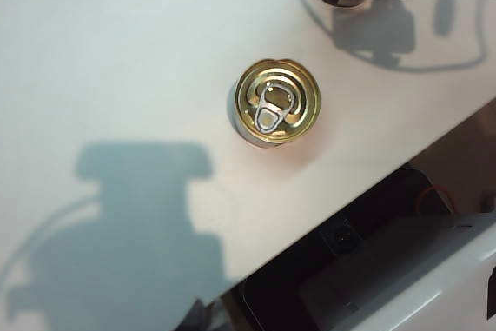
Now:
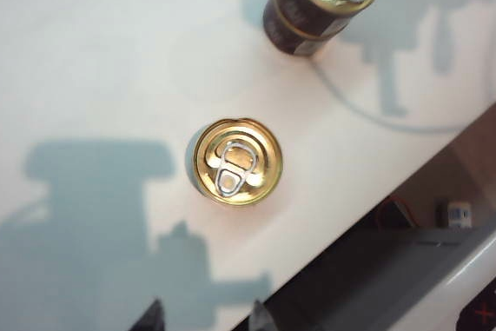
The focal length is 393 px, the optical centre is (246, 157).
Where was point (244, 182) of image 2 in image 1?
[282, 121]
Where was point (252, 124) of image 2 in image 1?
[291, 66]
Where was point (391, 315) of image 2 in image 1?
[422, 269]
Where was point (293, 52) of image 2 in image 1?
[335, 3]
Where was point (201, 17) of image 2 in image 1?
out of view
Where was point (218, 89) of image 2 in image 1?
[261, 37]
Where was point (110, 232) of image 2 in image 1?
[156, 165]
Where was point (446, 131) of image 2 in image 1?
[490, 88]
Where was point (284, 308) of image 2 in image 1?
[316, 286]
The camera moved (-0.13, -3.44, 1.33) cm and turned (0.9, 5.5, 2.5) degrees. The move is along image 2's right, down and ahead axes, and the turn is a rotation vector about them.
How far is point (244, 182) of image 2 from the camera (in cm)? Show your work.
Same point in image 1: (282, 121)
Lens distortion: small
Without the rotation = (282, 121) rotated by (-0.9, -5.5, -2.5) degrees = (243, 127)
Parallax in y = 127 - 182 = -55 px
Pixels from centre = 127 - 157 = -30 px
Depth = (focal length * move down - pixels from centre * move ahead) / parallax = (393 * (-3.44) - (-30) * 1.33) / (-55) = (-1351.92 - (-39.9)) / (-55) = -1312.02 / (-55) = 23.9 cm
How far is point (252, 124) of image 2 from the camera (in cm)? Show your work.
Same point in image 1: (291, 66)
Lens distortion: small
Without the rotation = (291, 66) rotated by (-0.9, -5.5, -2.5) degrees = (249, 72)
Parallax in y = 72 - 124 = -52 px
Pixels from centre = 72 - 157 = -85 px
Depth = (focal length * move down - pixels from centre * move ahead) / parallax = (393 * (-3.44) - (-85) * 1.33) / (-52) = (-1351.92 - (-113.05)) / (-52) = -1238.87 / (-52) = 23.8 cm
